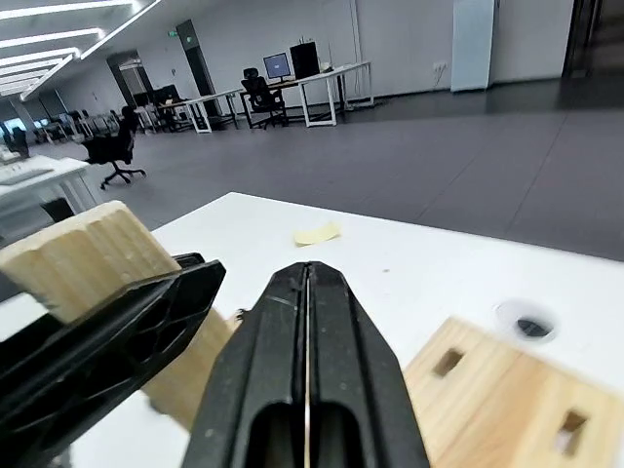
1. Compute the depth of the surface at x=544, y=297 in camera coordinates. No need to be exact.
I'd say 32 centimetres.
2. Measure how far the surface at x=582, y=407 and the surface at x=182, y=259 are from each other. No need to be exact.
27 centimetres or so.
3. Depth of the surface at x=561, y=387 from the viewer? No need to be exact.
It's about 21 centimetres away.
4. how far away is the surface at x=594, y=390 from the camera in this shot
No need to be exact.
That's 20 centimetres.
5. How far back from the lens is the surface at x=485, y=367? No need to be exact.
Roughly 23 centimetres from the viewpoint.
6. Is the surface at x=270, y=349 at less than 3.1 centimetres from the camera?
no
